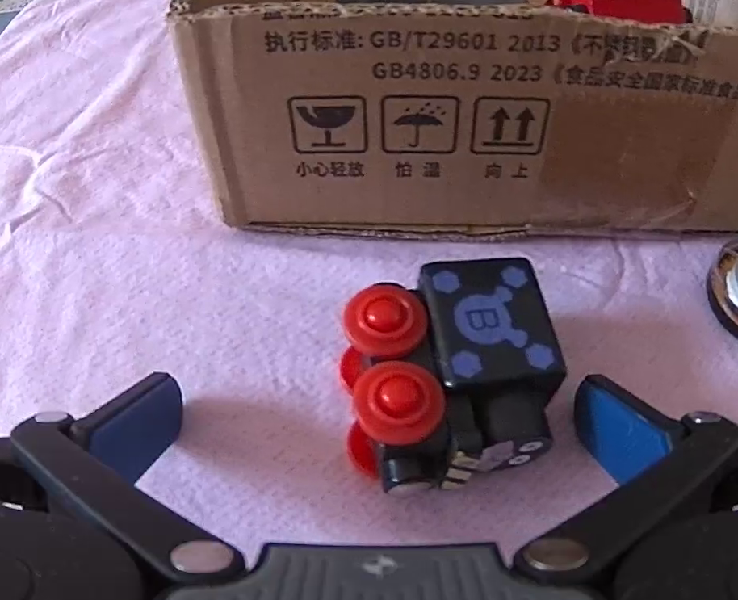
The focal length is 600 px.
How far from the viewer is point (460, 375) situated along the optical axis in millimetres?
129

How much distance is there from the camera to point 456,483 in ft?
0.454

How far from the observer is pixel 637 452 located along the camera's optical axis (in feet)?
0.354

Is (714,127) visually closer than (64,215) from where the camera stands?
Yes

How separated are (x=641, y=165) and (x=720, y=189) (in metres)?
0.032

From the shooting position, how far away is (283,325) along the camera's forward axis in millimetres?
171

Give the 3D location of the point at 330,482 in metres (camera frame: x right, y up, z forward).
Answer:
(-0.009, -0.045, 0.144)

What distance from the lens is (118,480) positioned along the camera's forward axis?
0.078 m

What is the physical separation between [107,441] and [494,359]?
83 mm

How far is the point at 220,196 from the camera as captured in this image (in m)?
0.177

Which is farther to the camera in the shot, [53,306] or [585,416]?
[53,306]

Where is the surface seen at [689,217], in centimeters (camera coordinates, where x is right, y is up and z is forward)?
(10.5, 2.5, 17.6)

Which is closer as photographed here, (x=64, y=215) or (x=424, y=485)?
(x=424, y=485)

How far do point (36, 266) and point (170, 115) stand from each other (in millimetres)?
87

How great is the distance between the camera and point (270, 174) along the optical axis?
17.0cm

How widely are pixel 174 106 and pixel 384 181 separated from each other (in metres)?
0.119

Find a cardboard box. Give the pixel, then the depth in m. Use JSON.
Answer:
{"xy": [547, 132], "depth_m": 0.154}

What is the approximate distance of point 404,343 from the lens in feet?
0.445

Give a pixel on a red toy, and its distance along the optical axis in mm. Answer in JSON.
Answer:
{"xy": [620, 2], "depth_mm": 177}
